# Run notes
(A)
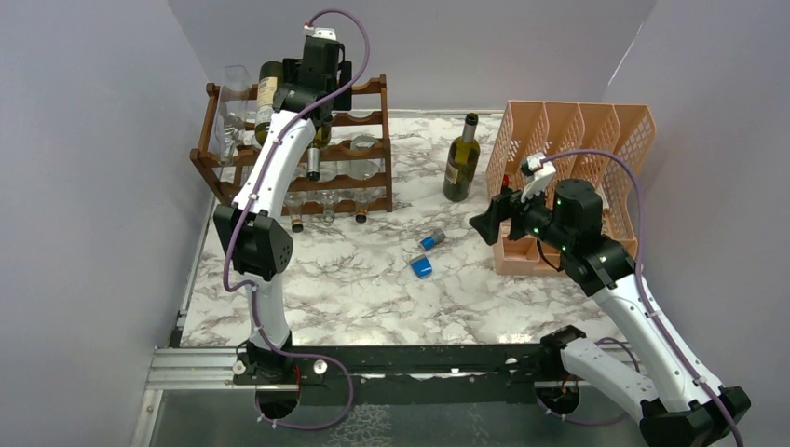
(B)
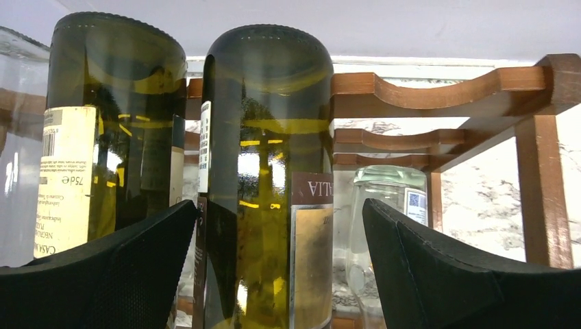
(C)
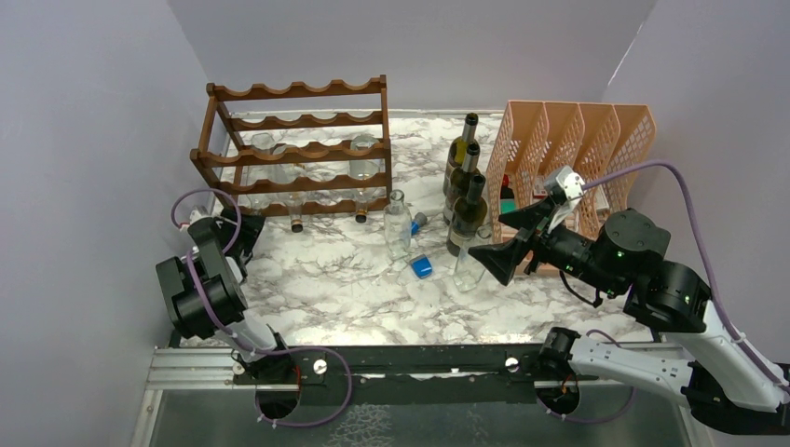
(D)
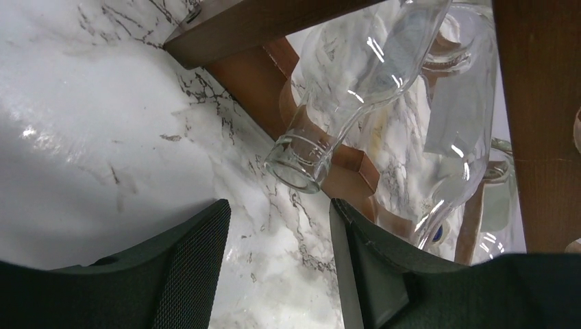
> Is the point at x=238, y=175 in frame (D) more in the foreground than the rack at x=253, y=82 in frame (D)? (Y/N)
N
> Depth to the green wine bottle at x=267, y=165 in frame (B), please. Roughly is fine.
14 centimetres
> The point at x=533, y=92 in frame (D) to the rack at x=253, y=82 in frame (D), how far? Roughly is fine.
10 centimetres
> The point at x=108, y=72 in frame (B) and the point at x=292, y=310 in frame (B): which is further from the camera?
The point at x=108, y=72 in frame (B)
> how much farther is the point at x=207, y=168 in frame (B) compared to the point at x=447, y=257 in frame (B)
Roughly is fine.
7 centimetres
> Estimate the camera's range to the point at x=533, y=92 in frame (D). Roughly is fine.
8 centimetres
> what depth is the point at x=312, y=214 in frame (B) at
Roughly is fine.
14 centimetres
